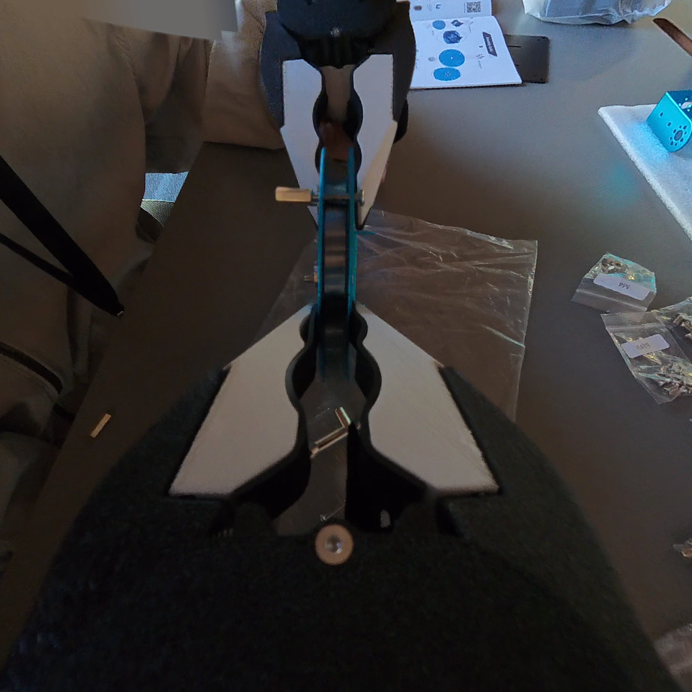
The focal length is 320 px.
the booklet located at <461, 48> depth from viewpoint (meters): 0.43
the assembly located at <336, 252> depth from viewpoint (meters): 0.12
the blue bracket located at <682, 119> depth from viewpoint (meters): 0.29
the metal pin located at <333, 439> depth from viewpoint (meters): 0.19
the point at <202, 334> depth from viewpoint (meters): 0.23
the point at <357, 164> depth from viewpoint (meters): 0.19
